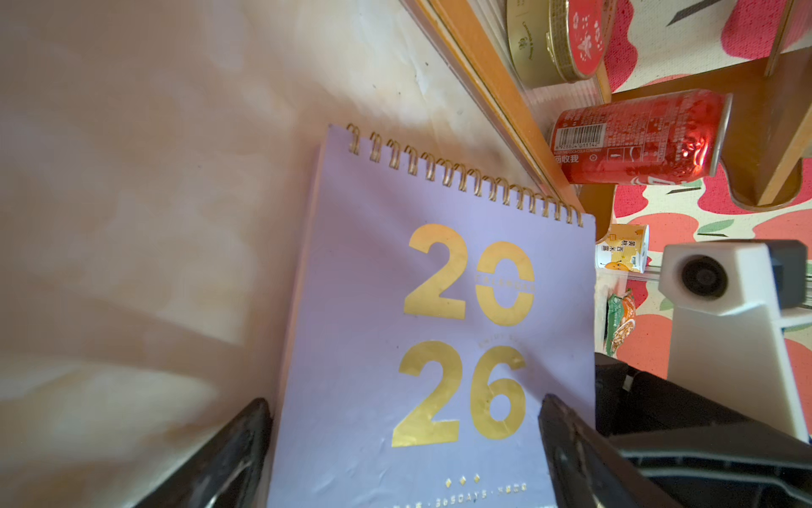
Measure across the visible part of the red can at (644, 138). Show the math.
True size ~ 6.3 cm
Opposite edges: (638, 99), (652, 183)
Size in the image = sqrt((652 - 638)**2 + (183 - 99)**2) = 85 px
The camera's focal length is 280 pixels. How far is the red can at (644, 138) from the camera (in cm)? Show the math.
Depth = focal length * true size / size in the image = 280 * 6.3 / 85 = 20.8 cm
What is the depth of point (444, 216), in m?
0.117
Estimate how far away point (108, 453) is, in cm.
7.7
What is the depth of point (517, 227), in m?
0.129
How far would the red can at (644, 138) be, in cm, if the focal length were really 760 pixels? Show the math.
Depth = focal length * true size / size in the image = 760 * 6.3 / 85 = 56.3 cm
